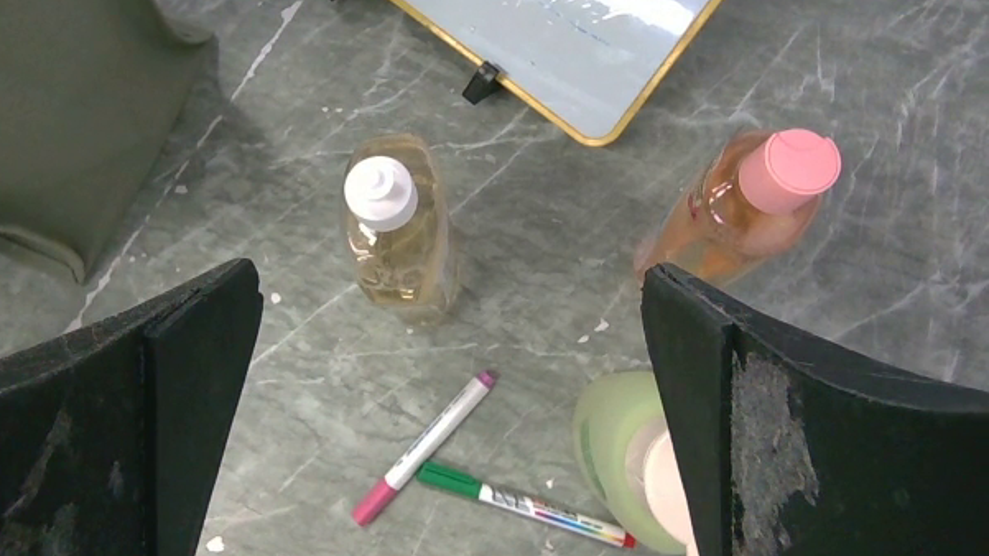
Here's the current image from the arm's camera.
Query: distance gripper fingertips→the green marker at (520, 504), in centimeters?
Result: 31.1
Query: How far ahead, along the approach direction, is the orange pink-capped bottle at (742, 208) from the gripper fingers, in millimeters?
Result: 98
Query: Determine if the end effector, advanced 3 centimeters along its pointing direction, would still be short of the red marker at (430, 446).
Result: yes
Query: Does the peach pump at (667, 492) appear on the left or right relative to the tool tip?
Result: right
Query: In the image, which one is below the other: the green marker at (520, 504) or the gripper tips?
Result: the green marker at (520, 504)
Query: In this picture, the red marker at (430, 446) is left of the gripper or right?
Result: left
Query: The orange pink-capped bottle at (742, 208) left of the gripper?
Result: no
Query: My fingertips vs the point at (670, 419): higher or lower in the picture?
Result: higher
